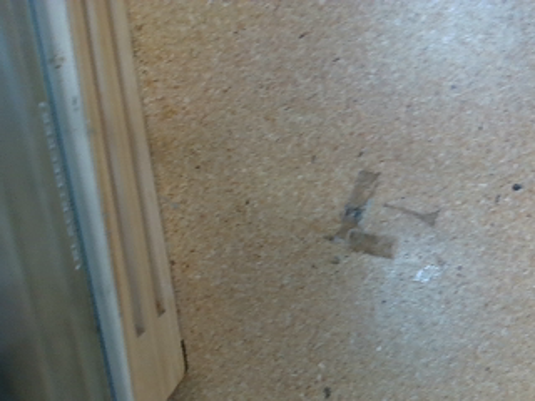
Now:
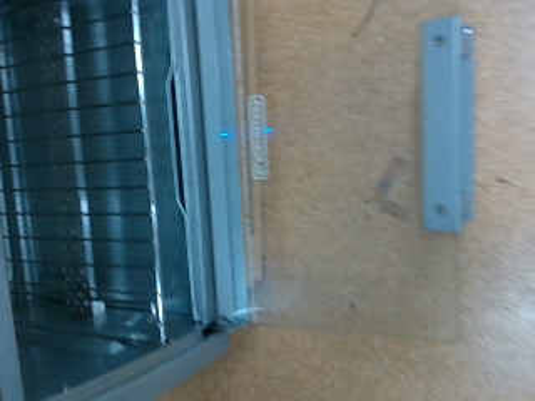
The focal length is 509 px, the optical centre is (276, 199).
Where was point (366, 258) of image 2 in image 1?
[340, 319]
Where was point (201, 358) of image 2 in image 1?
out of view
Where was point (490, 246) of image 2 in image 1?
[513, 278]
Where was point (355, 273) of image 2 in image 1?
[326, 343]
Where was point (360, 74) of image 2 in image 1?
[297, 55]
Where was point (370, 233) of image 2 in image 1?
[341, 283]
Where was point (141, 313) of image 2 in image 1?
out of view
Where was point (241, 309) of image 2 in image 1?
out of view
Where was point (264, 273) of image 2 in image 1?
[188, 364]
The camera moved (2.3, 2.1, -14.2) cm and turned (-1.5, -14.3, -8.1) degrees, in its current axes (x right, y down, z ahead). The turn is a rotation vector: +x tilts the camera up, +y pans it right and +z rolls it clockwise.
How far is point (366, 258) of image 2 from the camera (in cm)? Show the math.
In image 1: (340, 319)
Lens distortion: small
Corrected for the turn = (340, 319) rotated by (1.5, 14.3, 8.1) degrees = (457, 329)
Disparity in x = 457 - 366 = 91 px
Pixels from centre = 457 - 276 = 181 px
Depth = (focal length * move right - pixels from centre * move ahead) / disparity = (509 * 2.3 - 181 * (-14.2)) / 91 = (1170.7 - (-2570.2)) / 91 = 3740.9 / 91 = 41.1 cm
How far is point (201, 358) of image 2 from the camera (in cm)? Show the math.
In image 1: out of view, so can't triangulate
Depth by eye ≈ 36.7 cm
